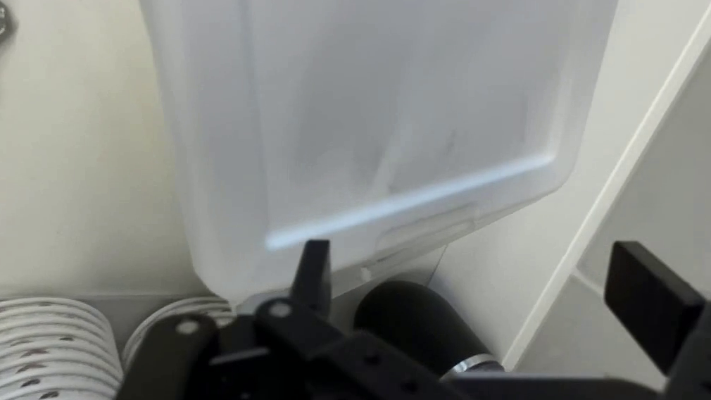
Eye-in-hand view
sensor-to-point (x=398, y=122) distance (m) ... 0.188
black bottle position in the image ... (x=420, y=328)
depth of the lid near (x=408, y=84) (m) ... 0.183
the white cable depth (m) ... Can't see any white cable.
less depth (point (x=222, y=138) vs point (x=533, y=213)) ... point (x=222, y=138)
